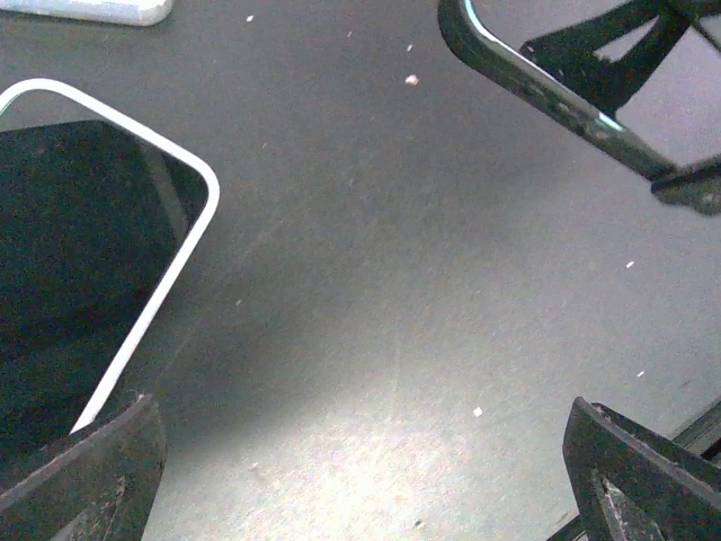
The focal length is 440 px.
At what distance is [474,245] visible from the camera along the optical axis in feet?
0.703

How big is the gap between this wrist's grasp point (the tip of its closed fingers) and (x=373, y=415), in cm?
9.1

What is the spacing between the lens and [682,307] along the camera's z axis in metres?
0.259

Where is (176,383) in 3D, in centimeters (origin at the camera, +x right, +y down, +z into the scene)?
(-6.7, 4.0, 15.9)

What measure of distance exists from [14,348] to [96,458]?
3.83 inches

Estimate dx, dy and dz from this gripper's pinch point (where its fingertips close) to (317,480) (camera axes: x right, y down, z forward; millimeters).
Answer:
(-18, 47, 75)

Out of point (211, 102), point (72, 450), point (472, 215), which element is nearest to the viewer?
point (72, 450)

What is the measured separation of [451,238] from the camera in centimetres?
21.0

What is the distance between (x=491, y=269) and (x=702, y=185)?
0.295 ft

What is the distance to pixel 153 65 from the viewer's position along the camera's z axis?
6.90 inches

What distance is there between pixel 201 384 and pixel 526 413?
14.7 centimetres

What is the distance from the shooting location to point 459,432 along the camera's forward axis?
0.195 metres

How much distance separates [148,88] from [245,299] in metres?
0.092

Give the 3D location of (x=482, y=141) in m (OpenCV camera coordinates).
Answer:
(0.062, -0.068, 0.227)

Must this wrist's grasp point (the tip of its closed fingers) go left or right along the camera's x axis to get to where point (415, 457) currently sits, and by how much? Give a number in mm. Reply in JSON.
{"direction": "right", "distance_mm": 22}

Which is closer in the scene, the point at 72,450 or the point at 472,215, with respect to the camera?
the point at 72,450

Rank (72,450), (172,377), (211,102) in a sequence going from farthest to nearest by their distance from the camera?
(211,102)
(172,377)
(72,450)

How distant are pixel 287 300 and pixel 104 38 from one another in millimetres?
124

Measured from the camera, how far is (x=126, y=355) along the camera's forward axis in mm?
151

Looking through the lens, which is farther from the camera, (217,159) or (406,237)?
(406,237)

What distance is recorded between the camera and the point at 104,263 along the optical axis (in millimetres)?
155

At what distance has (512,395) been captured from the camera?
0.208 meters

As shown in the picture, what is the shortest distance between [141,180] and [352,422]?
0.124 m

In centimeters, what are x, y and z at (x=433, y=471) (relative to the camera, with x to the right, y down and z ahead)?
(3.0, 8.4, 18.7)

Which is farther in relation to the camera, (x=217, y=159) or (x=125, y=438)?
(x=217, y=159)

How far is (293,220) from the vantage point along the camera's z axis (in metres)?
0.185

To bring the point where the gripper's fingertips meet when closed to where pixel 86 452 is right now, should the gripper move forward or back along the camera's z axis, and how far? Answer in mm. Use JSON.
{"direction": "back", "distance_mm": 26}
